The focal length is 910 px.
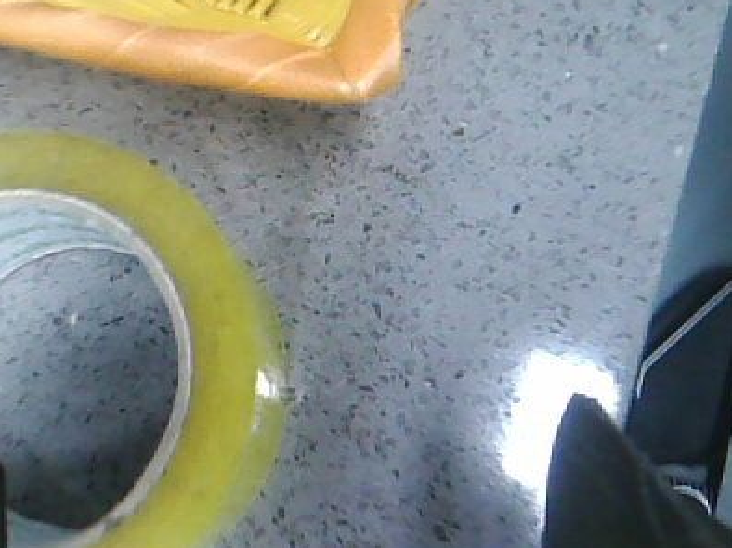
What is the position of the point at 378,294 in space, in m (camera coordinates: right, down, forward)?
(0.003, 0.005, 0.243)

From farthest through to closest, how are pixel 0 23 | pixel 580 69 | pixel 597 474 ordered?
pixel 580 69 → pixel 0 23 → pixel 597 474

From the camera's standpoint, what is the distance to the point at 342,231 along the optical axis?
24.7 cm

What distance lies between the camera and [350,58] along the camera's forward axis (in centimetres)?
18.3

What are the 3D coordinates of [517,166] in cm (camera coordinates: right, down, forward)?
(4.0, -2.9, 24.8)

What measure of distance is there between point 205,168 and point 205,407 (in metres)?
0.09

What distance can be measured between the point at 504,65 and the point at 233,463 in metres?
0.13

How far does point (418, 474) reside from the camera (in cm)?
23.4

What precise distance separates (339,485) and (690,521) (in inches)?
6.11

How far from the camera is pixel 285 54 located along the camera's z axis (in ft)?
0.61

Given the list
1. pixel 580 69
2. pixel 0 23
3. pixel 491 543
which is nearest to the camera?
pixel 0 23

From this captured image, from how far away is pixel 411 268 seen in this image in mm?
244

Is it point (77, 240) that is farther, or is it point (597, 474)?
point (77, 240)

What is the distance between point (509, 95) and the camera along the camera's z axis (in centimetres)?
25.2

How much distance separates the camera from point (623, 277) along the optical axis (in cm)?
24.1

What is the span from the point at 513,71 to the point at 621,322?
0.07m

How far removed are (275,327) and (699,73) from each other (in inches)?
5.13

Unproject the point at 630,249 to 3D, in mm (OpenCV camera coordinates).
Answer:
(68, -6, 242)

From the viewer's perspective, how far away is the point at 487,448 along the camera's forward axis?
23.4cm

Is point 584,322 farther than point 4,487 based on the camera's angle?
Yes

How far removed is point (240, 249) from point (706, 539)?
17.9 cm

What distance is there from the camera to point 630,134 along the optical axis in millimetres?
248
